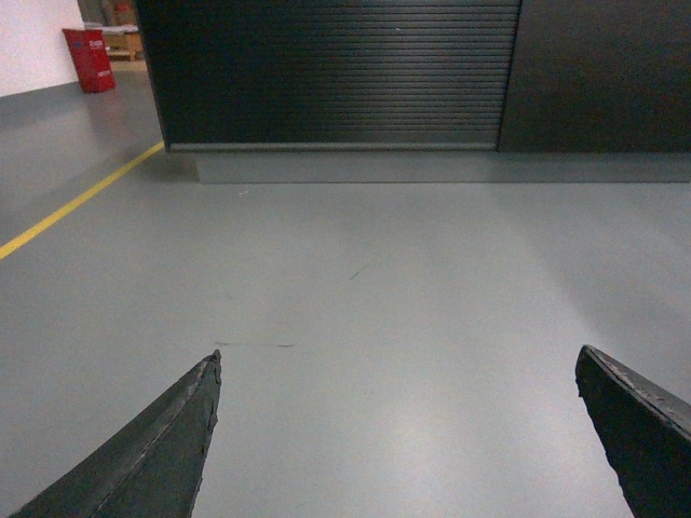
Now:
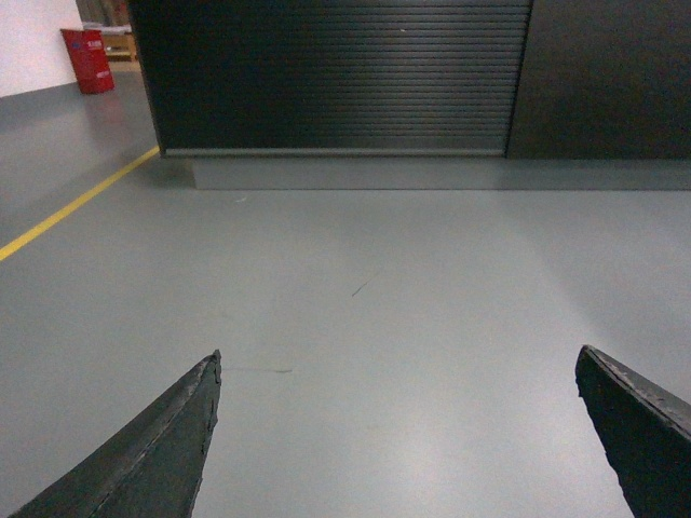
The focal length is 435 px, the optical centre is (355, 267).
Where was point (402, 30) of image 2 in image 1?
[396, 29]
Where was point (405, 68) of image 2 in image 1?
[400, 65]
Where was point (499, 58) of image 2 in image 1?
[490, 55]
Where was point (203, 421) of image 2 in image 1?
on the gripper
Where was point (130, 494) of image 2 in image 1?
on the gripper
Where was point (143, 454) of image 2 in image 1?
on the gripper
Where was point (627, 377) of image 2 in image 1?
on the gripper
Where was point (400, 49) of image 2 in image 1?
[395, 46]
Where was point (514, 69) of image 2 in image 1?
[504, 66]
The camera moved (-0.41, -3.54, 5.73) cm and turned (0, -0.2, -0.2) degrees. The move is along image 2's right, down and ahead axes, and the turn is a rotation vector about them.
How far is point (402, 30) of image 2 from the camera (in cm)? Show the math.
In image 1: (396, 29)
Lens distortion: small
Without the rotation = (396, 29) rotated by (0, 0.2, 0.2) degrees = (398, 29)
Parallax in x = 398 - 402 = -4 px, too small to triangulate
Estimated depth: about 146.8 cm
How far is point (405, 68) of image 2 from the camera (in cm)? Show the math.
In image 1: (400, 65)
Lens distortion: small
Without the rotation = (400, 65) rotated by (0, 0.2, 0.2) degrees = (402, 65)
Parallax in x = 402 - 405 = -3 px, too small to triangulate
Estimated depth: about 152.0 cm
